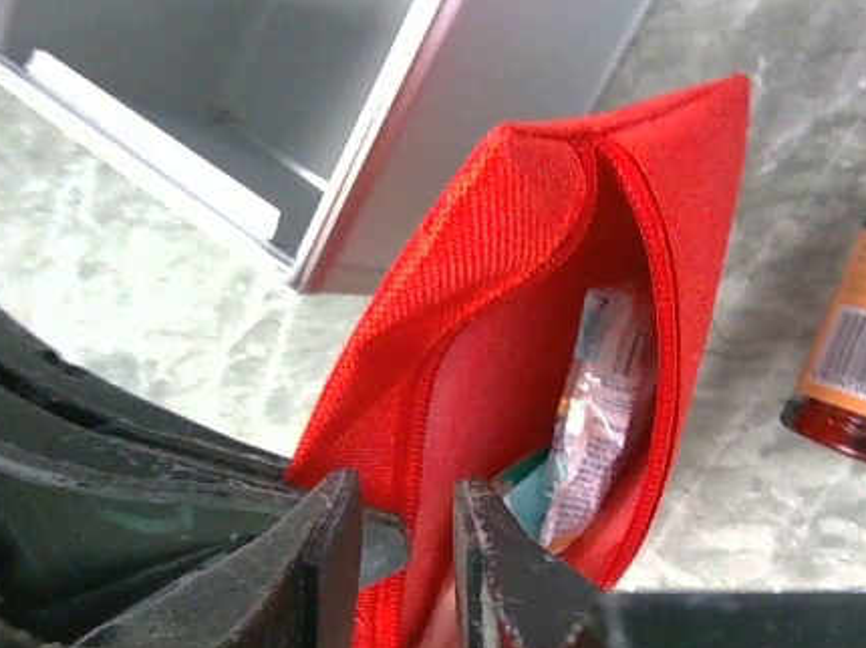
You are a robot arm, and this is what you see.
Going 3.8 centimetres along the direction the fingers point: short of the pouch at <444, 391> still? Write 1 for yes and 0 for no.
0
